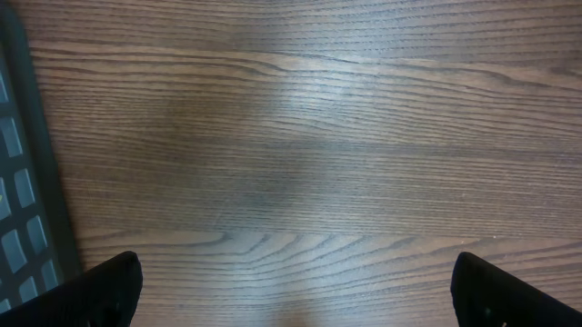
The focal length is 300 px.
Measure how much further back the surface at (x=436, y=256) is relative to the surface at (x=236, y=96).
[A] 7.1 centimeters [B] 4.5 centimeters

[B] 4.5 centimeters

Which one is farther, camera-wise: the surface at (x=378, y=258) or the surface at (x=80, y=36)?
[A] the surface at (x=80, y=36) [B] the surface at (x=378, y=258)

[B] the surface at (x=378, y=258)

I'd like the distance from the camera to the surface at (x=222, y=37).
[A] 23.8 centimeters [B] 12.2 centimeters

[A] 23.8 centimeters

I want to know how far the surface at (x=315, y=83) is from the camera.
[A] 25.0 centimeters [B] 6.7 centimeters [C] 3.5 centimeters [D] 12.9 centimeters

[A] 25.0 centimeters

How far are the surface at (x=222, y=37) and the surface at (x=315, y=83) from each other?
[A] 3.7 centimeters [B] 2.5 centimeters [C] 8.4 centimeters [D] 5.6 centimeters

[C] 8.4 centimeters

